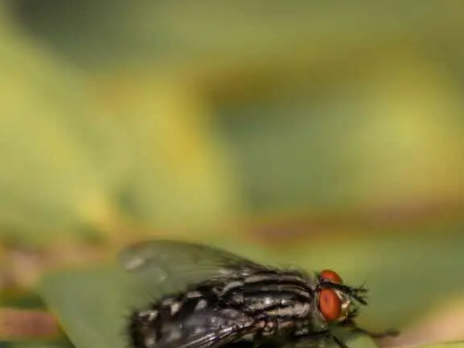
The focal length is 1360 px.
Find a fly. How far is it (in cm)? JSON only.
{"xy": [227, 310], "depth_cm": 6.3}
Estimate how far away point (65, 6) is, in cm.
6.5
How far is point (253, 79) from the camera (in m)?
0.065
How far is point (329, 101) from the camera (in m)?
0.065
